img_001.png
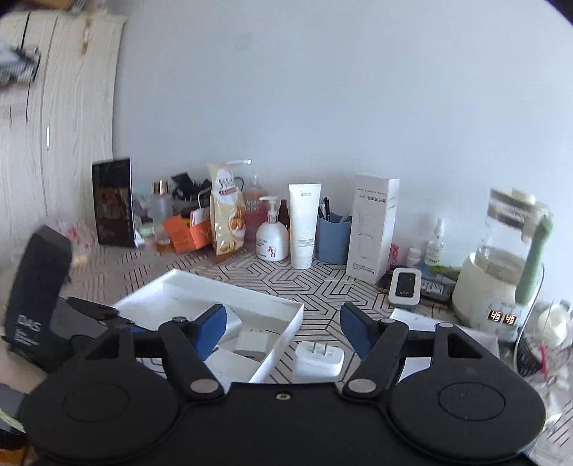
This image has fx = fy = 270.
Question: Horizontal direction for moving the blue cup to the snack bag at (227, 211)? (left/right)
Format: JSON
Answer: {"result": "left"}

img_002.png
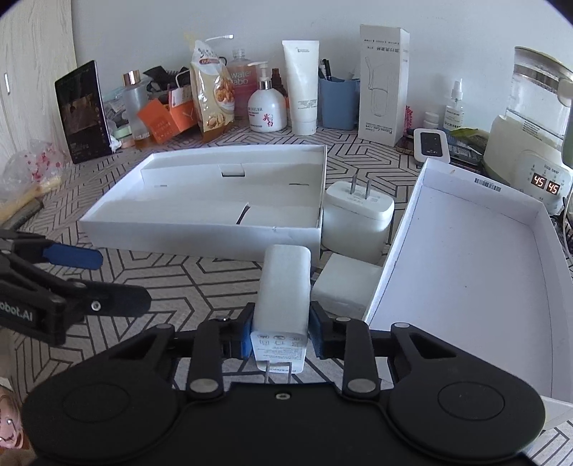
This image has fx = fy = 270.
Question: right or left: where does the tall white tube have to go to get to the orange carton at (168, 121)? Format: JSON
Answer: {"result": "left"}

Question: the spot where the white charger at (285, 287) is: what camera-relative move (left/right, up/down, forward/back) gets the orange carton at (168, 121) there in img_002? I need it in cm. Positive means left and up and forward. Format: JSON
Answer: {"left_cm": -23.1, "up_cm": -27.8, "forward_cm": -33.9}

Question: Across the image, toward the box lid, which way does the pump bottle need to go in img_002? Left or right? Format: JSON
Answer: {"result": "right"}

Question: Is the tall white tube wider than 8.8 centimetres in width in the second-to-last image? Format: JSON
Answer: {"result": false}

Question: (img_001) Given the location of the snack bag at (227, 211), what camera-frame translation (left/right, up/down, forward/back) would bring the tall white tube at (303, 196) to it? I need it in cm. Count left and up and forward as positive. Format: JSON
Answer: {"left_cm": 16.4, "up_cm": -2.4, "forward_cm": 4.0}

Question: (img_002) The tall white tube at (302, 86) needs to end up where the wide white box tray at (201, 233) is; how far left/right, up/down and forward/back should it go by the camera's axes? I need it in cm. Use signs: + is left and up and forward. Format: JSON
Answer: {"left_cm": 10.7, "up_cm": -27.3, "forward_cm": -19.1}

